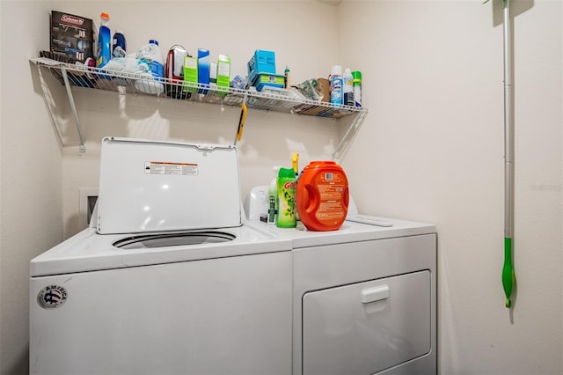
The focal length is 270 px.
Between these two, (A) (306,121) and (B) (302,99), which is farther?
(A) (306,121)

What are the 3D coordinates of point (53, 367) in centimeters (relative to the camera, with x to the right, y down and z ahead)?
(-62, 49, 74)

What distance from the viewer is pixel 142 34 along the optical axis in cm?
164

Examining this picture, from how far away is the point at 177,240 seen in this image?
1.33 m

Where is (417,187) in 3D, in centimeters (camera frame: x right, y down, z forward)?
(79, 0, 157)

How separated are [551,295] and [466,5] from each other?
52.5 inches

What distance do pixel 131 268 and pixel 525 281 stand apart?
1.49m

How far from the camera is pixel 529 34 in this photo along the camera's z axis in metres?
1.09

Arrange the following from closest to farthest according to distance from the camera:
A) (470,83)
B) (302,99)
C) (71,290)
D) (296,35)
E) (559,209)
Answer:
(71,290), (559,209), (470,83), (302,99), (296,35)

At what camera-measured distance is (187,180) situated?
143 centimetres

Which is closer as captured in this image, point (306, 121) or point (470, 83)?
point (470, 83)

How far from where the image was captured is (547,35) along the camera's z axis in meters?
1.04

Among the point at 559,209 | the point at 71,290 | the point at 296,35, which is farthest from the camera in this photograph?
the point at 296,35

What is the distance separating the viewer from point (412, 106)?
1.61m

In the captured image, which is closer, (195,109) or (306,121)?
(195,109)

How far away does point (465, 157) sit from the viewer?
4.35 ft

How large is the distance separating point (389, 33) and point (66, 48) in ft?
6.06

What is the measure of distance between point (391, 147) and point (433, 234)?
608 millimetres

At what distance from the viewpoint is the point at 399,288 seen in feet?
4.30

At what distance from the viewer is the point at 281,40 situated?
2.04 m

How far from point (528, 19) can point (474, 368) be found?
155 cm

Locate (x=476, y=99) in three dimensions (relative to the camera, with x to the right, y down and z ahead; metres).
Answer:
(0.92, -0.42, 1.28)

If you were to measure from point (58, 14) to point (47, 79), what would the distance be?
1.11 ft
